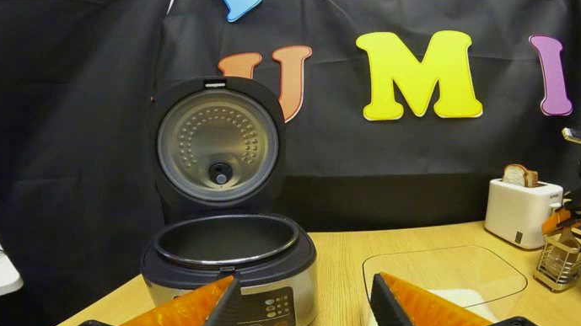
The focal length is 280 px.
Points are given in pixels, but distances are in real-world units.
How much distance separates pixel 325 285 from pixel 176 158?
33.7 cm

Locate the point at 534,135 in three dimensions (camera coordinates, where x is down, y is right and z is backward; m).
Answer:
(-0.090, 0.634, -0.477)

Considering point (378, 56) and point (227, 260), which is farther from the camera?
point (378, 56)

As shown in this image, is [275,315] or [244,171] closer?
[275,315]

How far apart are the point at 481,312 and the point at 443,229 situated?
1.325ft

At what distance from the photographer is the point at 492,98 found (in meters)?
0.51

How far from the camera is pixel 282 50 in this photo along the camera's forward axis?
0.74 metres

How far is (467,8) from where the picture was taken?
50.5 centimetres

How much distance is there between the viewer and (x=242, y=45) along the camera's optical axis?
2.584ft

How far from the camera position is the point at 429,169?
0.61 meters

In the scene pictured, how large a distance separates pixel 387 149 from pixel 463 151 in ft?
0.66

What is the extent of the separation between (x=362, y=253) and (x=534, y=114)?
2.006 ft

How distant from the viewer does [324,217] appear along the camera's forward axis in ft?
2.35

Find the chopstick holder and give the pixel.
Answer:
[560, 260]

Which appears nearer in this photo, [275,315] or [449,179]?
[275,315]

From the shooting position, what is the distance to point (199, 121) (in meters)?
0.37

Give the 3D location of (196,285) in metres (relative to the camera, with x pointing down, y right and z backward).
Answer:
(0.120, -0.083, -0.199)

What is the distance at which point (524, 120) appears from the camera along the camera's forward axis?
19.02 inches

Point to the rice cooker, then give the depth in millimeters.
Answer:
(293, 269), 234 millimeters
